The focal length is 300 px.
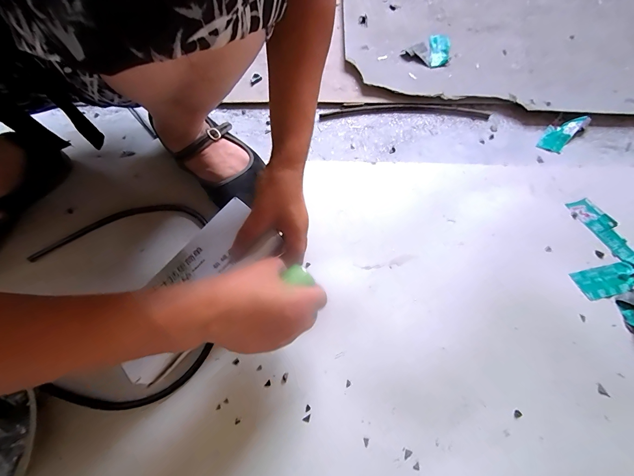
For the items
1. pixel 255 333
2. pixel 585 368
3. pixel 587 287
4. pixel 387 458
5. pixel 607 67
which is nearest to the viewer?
pixel 255 333

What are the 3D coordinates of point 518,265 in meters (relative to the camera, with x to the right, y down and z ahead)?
(0.289, 0.040, 0.433)

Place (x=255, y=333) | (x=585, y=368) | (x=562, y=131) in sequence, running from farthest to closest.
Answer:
(x=562, y=131)
(x=585, y=368)
(x=255, y=333)

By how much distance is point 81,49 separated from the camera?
116 mm

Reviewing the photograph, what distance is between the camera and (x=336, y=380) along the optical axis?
37.1 cm

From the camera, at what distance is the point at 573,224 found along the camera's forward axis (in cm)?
46.9

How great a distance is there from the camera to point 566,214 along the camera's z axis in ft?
1.568

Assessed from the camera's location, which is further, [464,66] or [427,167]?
[464,66]

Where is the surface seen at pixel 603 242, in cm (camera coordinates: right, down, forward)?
(43.2, 0.6, 45.6)

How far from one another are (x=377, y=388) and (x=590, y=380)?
0.266m

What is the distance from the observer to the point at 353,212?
0.476m

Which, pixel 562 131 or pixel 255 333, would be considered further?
pixel 562 131

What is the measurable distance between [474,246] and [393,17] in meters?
0.535

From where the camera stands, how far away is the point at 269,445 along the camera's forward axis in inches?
13.60

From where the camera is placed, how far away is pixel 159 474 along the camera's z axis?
0.335 meters

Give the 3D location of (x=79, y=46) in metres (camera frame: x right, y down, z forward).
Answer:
(-0.091, -0.073, 0.116)

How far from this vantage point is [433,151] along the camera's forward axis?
1.715ft

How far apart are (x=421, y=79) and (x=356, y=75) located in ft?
0.404

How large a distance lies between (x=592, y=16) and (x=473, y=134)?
1.513ft

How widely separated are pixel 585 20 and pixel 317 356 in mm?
905

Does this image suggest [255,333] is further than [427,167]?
No

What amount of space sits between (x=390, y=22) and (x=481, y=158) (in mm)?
364

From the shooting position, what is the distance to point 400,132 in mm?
539
